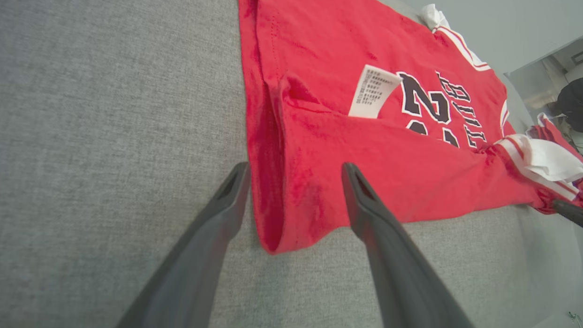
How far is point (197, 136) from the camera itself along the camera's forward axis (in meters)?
0.119

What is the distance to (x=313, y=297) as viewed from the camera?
13.2 cm

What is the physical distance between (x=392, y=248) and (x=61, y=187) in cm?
12.7

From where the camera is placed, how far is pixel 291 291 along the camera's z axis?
12.7 centimetres

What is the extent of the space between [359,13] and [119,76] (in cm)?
20.9

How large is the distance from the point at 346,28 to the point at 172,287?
221 millimetres

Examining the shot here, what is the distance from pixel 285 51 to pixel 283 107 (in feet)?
0.173

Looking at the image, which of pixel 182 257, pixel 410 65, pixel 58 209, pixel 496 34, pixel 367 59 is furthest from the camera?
pixel 496 34

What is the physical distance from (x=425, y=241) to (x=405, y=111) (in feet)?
0.362

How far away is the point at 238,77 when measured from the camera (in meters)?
0.139

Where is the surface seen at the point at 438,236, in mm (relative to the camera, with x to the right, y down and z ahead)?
(123, 60, 192)

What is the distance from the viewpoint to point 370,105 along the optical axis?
14.7 cm

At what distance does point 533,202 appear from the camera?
0.895 feet

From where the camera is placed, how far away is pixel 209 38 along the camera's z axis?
137 mm

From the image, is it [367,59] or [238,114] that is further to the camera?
[367,59]

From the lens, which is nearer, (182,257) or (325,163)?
(182,257)

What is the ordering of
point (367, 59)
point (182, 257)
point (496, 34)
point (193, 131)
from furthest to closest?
point (496, 34), point (367, 59), point (193, 131), point (182, 257)

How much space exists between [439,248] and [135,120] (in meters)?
0.231

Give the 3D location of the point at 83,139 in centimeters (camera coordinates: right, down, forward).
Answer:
(-9.1, -1.1, 9.6)

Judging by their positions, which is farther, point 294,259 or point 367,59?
point 367,59

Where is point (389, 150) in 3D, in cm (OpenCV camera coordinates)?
(6.6, -0.9, 15.5)

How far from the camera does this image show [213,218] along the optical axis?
2.91 inches

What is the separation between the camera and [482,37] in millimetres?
738
